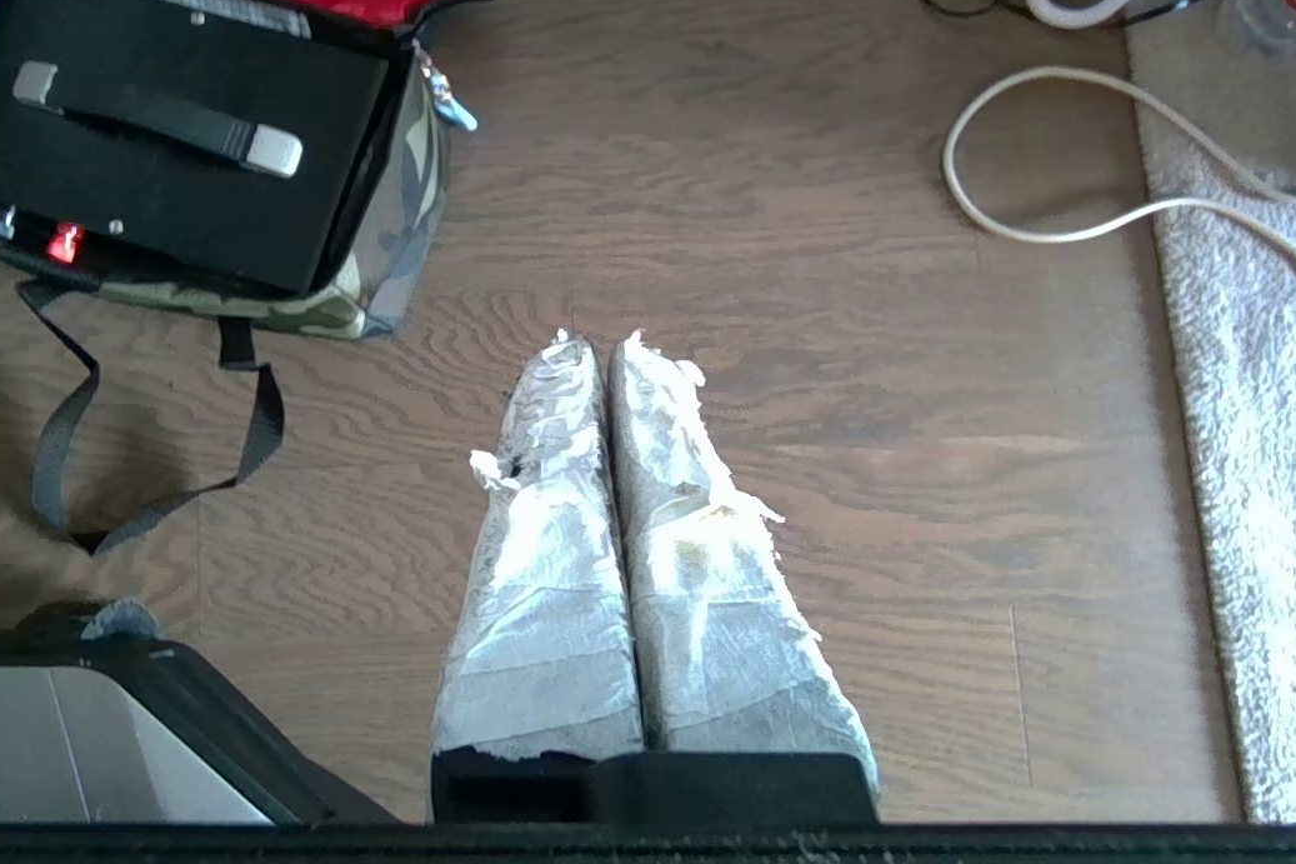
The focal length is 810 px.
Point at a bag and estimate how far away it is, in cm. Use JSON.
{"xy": [193, 111], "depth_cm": 49.9}
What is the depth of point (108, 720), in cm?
37.1
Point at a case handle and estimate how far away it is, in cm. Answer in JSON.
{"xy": [259, 146], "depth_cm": 50.7}
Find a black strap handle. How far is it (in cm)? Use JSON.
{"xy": [264, 434], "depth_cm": 58.4}
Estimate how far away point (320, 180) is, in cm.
51.2
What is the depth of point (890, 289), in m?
0.629
